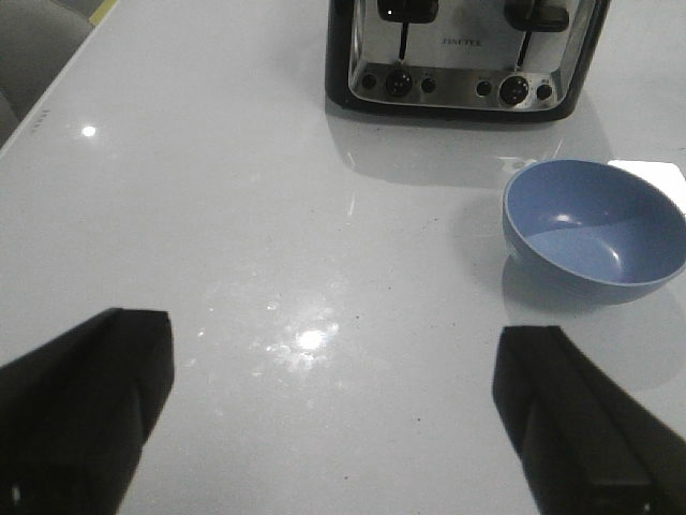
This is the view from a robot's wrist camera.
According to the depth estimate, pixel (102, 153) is 20.5 in from the camera.
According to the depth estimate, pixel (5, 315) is 15.3 in from the camera.
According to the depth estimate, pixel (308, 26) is 28.5 in from the camera.
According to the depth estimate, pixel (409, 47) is 20.2 in from the camera.
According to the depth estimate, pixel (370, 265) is 17.0 in from the camera.
